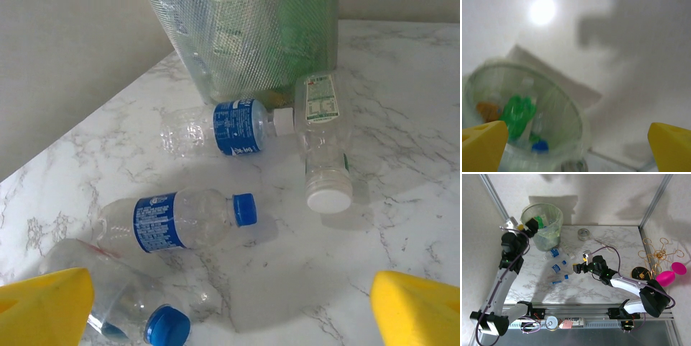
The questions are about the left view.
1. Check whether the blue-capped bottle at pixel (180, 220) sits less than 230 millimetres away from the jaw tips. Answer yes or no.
yes
